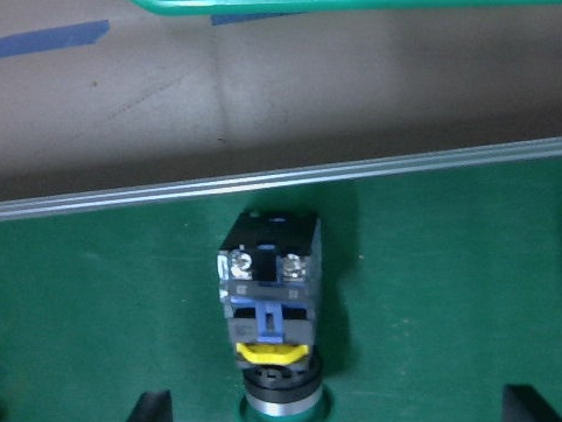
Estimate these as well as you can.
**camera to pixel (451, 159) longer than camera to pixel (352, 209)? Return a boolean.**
false

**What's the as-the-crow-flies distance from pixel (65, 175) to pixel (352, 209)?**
roughly 0.158 m

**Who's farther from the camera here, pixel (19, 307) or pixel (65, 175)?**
pixel (65, 175)

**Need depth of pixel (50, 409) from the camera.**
roughly 0.254 m

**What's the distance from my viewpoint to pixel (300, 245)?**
roughly 0.200 m

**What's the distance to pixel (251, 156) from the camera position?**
roughly 0.266 m

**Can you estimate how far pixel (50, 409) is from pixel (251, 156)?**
roughly 0.151 m

